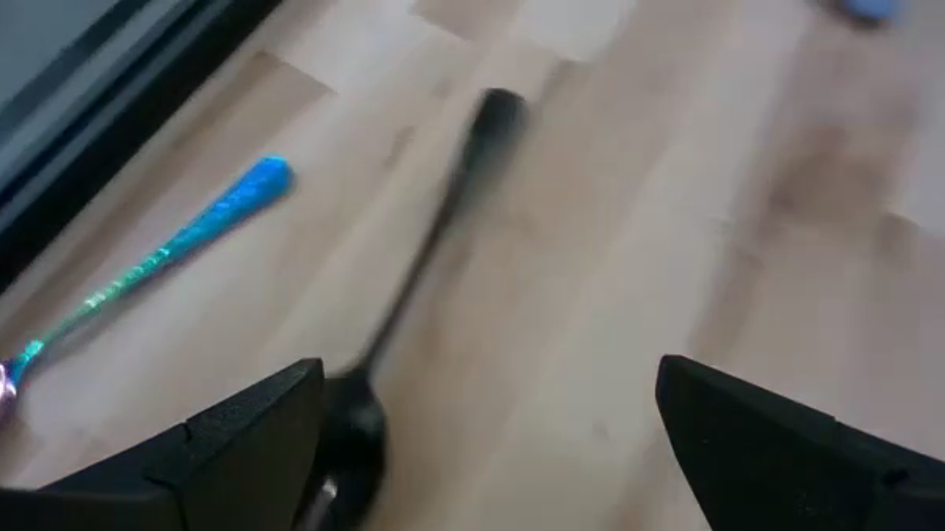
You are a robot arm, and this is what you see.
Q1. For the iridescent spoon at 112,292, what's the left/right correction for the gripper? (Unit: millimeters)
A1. left by 134

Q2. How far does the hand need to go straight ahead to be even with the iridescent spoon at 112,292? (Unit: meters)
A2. 0.079

